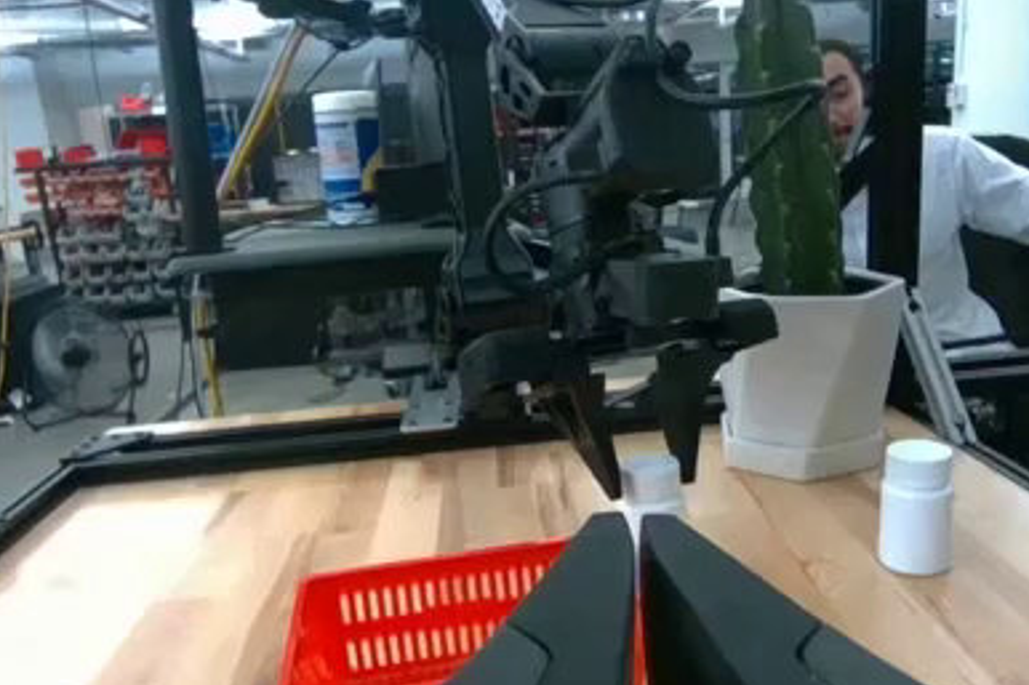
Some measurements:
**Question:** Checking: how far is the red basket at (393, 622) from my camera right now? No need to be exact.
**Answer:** It's roughly 41 centimetres from the lens.

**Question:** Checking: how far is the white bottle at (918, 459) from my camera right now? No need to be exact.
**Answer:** It's roughly 48 centimetres from the lens.

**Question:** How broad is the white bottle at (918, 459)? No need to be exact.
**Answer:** It's about 4 centimetres across.

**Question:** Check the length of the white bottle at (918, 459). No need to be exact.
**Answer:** Roughly 7 centimetres at its longest.

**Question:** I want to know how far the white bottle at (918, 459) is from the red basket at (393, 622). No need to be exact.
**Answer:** Around 30 centimetres.

